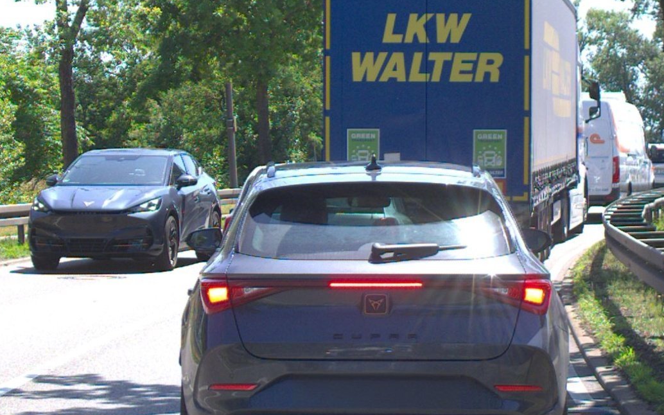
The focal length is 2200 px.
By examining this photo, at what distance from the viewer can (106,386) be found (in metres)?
14.2

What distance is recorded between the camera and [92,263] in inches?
1160

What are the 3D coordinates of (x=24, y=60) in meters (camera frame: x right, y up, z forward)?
(-6.93, 3.29, 49.30)

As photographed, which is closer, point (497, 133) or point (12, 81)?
point (497, 133)

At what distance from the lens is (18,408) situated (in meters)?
12.9

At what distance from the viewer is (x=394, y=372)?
8970 mm

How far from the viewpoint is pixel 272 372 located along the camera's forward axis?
900 centimetres

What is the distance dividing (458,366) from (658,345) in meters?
7.00

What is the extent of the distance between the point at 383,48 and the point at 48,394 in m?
13.9

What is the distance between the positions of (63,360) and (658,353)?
4.27 m

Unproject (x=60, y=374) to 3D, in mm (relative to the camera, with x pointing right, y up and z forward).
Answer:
(-1854, -1132, 14963)

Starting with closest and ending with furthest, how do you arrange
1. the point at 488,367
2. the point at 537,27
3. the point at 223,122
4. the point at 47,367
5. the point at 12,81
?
the point at 488,367 < the point at 47,367 < the point at 537,27 < the point at 12,81 < the point at 223,122

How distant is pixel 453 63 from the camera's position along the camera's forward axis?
26841mm

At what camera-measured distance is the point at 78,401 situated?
1330cm

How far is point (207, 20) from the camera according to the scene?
165 feet

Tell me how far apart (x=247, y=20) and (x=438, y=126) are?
22.3 meters

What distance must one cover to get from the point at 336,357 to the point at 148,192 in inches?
804

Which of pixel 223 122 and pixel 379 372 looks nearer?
pixel 379 372

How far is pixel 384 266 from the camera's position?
912cm

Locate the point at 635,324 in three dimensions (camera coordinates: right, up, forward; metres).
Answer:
(2.39, -0.92, 17.51)

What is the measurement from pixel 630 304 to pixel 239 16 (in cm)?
2983

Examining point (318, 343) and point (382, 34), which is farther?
point (382, 34)

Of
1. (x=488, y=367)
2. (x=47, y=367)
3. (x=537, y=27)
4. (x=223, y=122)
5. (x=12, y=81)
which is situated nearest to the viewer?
(x=488, y=367)
